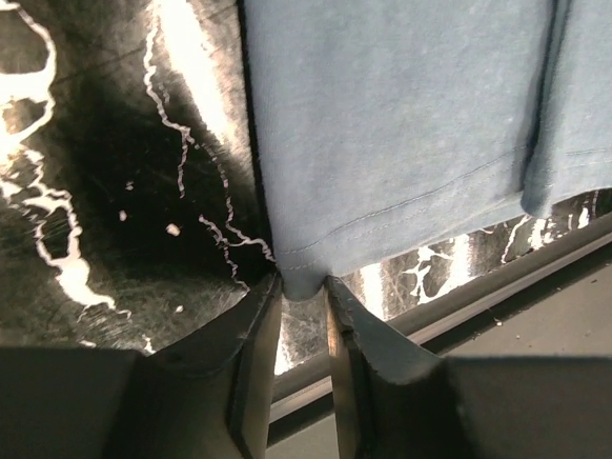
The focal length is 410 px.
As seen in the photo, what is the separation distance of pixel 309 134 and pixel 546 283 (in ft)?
0.661

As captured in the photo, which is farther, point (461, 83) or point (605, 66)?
point (605, 66)

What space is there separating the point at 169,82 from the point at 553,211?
19.9 cm

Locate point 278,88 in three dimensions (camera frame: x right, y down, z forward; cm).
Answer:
(-0.8, -4.0, 11.6)

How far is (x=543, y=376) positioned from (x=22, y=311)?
0.131 metres

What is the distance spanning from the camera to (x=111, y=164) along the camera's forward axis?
11.0cm

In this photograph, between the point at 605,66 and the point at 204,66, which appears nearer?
the point at 204,66

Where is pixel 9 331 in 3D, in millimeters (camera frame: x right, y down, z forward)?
(-85, 29, 117)

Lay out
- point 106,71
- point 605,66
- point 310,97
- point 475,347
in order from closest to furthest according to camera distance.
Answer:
point 106,71 → point 310,97 → point 605,66 → point 475,347

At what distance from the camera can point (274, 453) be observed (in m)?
0.195

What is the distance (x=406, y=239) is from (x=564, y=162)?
0.086 metres

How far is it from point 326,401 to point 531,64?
0.171 m

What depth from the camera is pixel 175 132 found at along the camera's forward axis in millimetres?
114

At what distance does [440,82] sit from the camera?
0.453 ft

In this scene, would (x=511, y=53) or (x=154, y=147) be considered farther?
(x=511, y=53)

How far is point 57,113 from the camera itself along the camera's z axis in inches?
3.93

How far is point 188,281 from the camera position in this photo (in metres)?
0.136

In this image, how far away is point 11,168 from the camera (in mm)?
100

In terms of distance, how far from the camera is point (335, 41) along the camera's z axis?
0.117m

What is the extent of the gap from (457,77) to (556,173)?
0.194ft

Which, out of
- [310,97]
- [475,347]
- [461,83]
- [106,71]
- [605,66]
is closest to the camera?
[106,71]

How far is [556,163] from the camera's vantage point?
158 millimetres

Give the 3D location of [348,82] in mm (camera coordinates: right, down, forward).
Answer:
(13, -44, 124)
